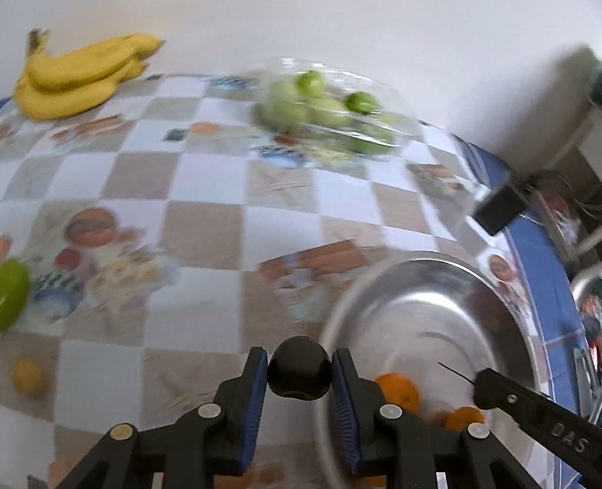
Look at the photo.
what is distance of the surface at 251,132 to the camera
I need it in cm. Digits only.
30.9

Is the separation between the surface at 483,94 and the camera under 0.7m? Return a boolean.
True

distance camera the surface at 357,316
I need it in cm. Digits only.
20.3

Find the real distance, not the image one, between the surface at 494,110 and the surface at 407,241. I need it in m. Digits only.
0.400

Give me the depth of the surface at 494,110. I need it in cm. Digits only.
43.2

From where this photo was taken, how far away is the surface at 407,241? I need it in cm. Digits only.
28.1

